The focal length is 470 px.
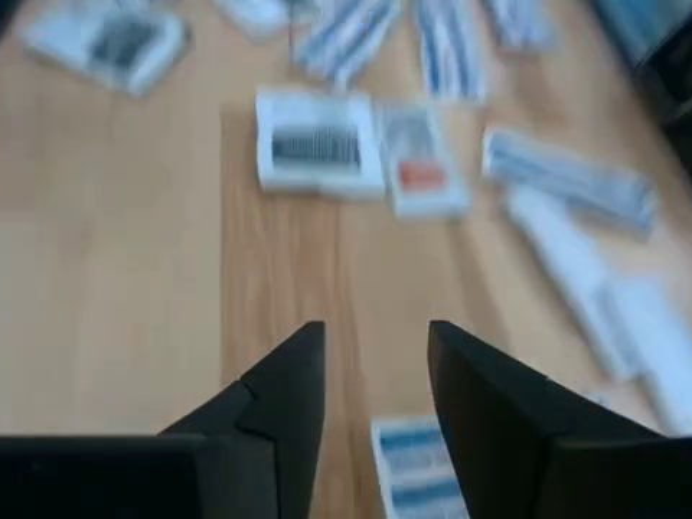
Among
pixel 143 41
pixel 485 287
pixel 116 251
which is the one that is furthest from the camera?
pixel 143 41

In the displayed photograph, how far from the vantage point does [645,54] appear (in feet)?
0.94

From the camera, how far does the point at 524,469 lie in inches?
2.51

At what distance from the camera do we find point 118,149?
0.588ft

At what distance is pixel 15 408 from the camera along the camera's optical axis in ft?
0.43

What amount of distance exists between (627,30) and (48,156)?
33.6 cm

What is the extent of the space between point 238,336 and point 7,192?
97 mm

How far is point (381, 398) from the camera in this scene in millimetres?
155

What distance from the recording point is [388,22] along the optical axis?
0.25 metres

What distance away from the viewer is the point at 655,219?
224mm

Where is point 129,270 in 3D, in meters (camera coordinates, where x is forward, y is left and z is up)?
(0.157, 0.074, -0.004)

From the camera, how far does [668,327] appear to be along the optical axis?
0.19 metres

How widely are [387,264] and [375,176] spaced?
42 millimetres

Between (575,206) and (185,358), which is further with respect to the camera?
(575,206)

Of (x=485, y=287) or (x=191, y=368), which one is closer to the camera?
(x=191, y=368)

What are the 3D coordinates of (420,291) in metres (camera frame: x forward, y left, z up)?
(0.178, -0.028, -0.012)

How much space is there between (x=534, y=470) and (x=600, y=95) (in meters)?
0.27
